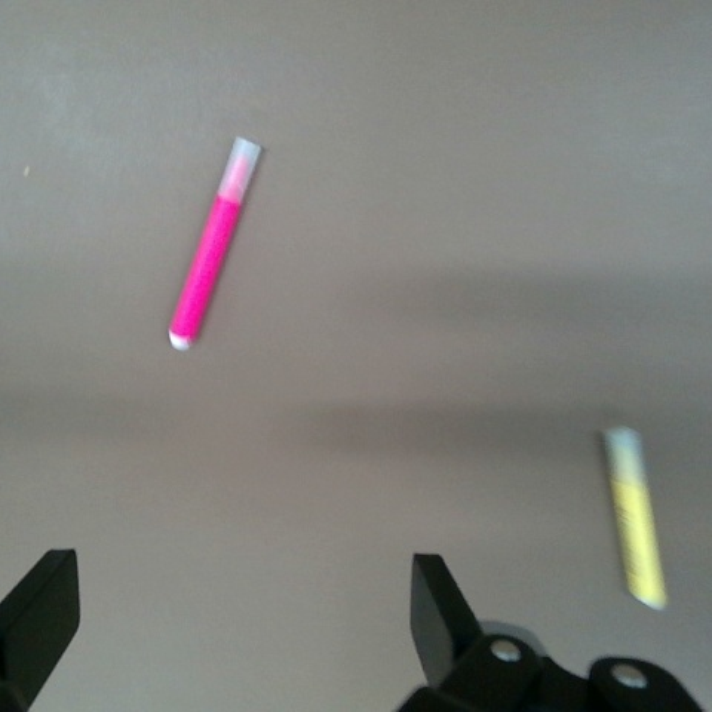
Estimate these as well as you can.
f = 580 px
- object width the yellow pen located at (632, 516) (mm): 24
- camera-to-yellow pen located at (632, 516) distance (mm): 383
